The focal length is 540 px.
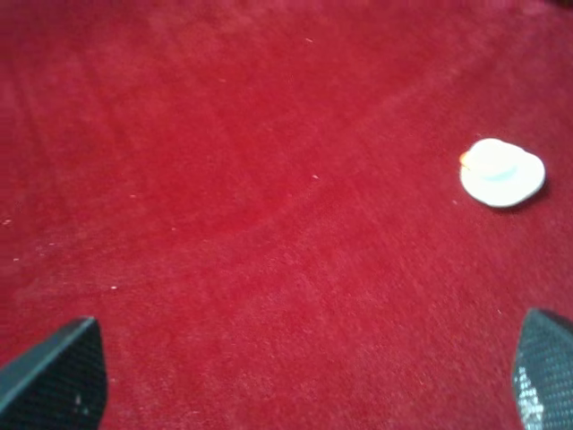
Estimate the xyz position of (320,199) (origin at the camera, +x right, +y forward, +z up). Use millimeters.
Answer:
(26, 399, 9)

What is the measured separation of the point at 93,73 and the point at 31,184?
0.115 meters

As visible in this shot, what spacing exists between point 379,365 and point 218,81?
266 millimetres

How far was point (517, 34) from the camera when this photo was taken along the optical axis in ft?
1.479

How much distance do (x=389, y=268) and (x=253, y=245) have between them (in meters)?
0.096

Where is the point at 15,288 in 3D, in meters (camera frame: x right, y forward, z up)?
(-0.194, 0.395, -0.055)

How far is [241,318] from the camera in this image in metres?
0.364

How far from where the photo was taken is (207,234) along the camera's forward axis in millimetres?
397

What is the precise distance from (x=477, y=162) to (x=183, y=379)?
24.9 cm

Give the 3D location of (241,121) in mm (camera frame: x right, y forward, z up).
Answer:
(-36, 442, 73)

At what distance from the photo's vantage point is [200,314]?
1.208 feet

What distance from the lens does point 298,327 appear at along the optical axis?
35.7cm

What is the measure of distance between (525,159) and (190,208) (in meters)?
0.244

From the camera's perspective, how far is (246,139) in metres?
0.432

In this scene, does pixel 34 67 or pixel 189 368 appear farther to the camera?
pixel 34 67

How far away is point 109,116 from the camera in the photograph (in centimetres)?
45.9

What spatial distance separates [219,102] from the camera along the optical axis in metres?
0.454

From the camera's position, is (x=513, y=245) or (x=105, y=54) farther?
(x=105, y=54)

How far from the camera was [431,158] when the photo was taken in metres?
0.405

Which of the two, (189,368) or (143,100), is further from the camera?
(143,100)

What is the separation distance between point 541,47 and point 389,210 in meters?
0.192
